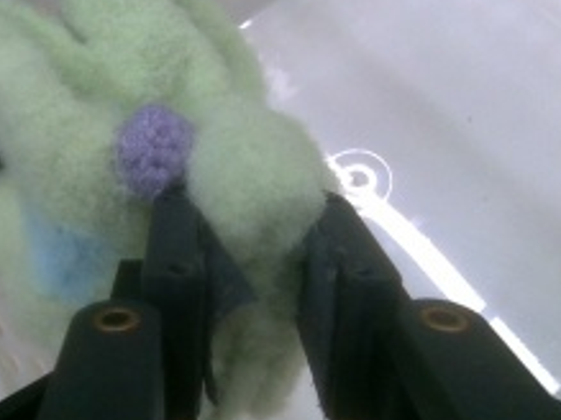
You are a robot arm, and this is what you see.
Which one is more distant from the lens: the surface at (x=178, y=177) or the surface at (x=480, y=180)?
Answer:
surface at (x=480, y=180)
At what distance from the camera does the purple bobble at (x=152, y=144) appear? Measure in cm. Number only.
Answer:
8.7
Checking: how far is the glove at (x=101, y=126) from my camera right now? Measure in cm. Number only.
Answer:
8.8
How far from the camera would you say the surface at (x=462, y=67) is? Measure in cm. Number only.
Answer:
23.5
